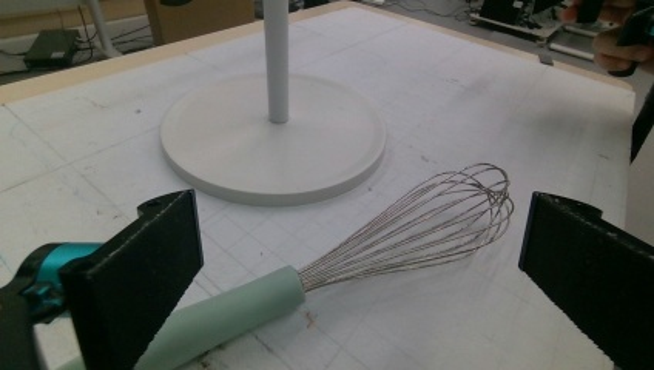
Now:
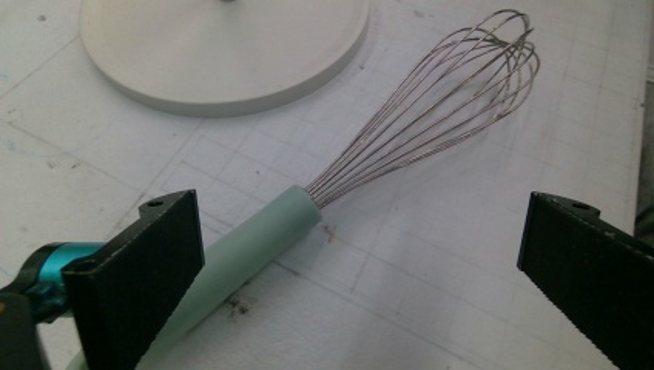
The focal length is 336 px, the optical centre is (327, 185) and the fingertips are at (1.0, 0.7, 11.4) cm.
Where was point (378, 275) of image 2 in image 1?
[346, 369]
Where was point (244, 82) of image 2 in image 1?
[271, 181]
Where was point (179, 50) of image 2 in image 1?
[229, 149]
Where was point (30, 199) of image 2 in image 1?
[70, 235]
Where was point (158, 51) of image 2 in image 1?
[212, 147]
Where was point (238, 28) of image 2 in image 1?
[278, 142]
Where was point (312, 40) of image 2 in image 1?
[334, 162]
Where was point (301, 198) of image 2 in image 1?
[291, 277]
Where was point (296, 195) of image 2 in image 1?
[288, 273]
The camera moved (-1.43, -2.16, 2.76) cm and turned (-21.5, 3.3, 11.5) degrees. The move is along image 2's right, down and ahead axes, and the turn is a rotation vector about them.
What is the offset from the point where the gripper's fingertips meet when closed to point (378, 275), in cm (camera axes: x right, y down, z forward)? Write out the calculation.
In image 1: (346, 369)
Lens distortion: small
Without the rotation = (346, 369) rotated by (21.5, -3.3, -11.5) degrees = (346, 223)
Shift in y = 223 − 275 = -52 px
Pixels from centre = 223 − 185 = 38 px
Depth = (focal length × move down − pixels from centre × move ahead) ÷ shift = (336 × (-2.16) − 38 × 2.76) ÷ (-52) = (-725.76 − 104.88) ÷ (-52) = -830.64 ÷ (-52) = 16.0 cm
Right of the camera = (x − centre x) × depth ÷ focal length = (378 − 327) × 16.0 ÷ 336 = 2.4 cm
Down from the camera = (y − centre y) × depth ÷ focal length = (275 − 185) × 16.0 ÷ 336 = 4.3 cm
From the fingertips = (right, down, depth) − fingertips = (2.4, 4.3, 16.0) − (1.0, 0.7, 11.4) = (1.4, 3.6, 4.6) cm
Between the fingers? no
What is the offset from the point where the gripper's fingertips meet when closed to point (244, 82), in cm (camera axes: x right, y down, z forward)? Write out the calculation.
In image 1: (271, 181)
Lens distortion: small
Without the rotation = (271, 181) rotated by (21.5, -3.3, -11.5) degrees = (233, 63)
Shift in y = 63 − 82 = -19 px
Pixels from centre = 63 − 185 = -122 px
Depth = (focal length × move down − pixels from centre × move ahead) ÷ shift = (336 × (-2.16) − (-122) × 2.76) ÷ (-19) = (-725.76 − (-336.72)) ÷ (-19) = -389.04 ÷ (-19) = 20.5 cm
Right of the camera = (x − centre x) × depth ÷ focal length = (244 − 327) × 20.5 ÷ 336 = -5.1 cm
Down from the camera = (y − centre y) × depth ÷ focal length = (82 − 185) × 20.5 ÷ 336 = -6.3 cm
From the fingertips = (right, down, depth) − fingertips = (-5.1, -6.3, 20.5) − (1.0, 0.7, 11.4) = (-6.1, -7.0, 9.1) cm
Between the fingers? no
